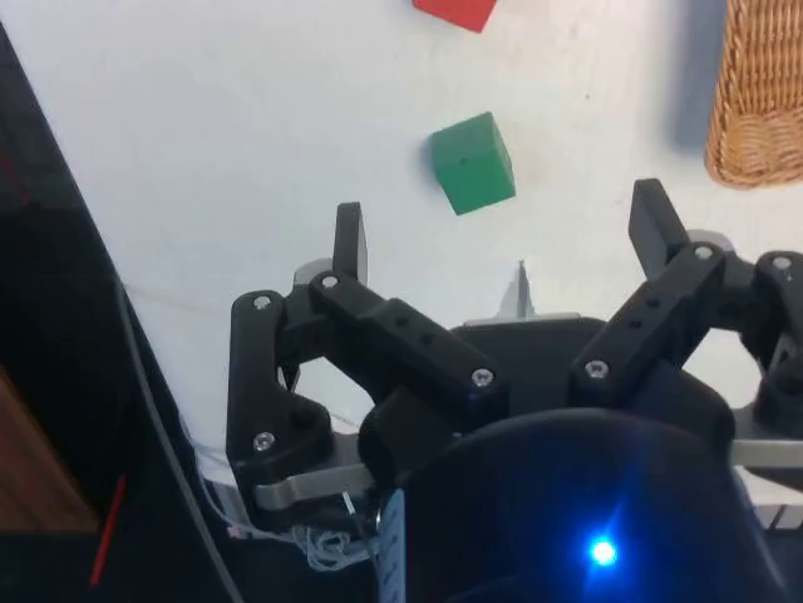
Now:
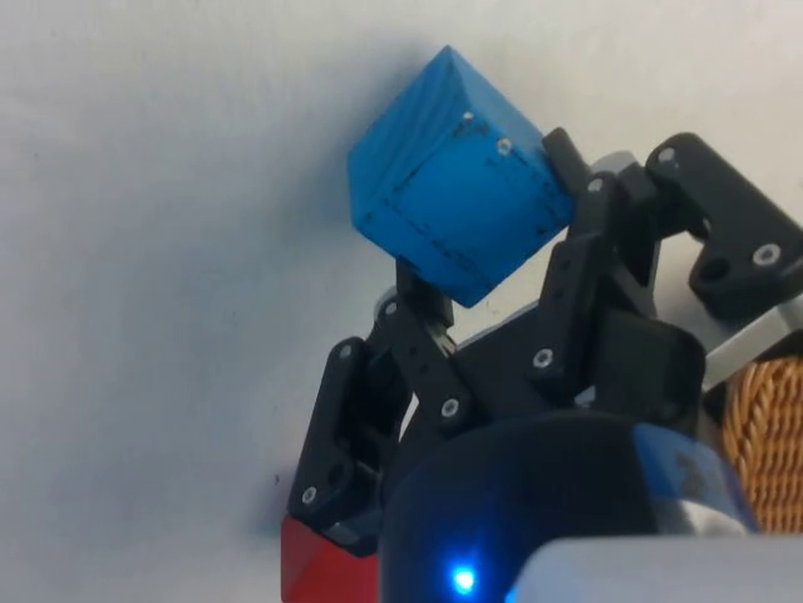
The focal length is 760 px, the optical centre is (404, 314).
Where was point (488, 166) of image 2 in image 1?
out of view
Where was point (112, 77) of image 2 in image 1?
out of view
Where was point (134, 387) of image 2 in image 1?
out of view
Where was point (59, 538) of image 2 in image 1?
out of view
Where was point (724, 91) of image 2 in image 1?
out of view
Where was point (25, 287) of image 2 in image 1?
out of view
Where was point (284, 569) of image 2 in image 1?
out of view
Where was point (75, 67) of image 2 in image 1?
out of view
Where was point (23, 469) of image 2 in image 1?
out of view
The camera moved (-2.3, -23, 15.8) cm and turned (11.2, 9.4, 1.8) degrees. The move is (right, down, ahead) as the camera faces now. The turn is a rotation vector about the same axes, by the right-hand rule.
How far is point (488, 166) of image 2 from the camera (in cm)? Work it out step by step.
Match in image 1: out of view, so can't triangulate
Depth by eye ≈ 19.9 cm
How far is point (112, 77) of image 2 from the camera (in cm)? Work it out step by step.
Match in image 1: out of view, so can't triangulate
Depth by eye ≈ 25.2 cm
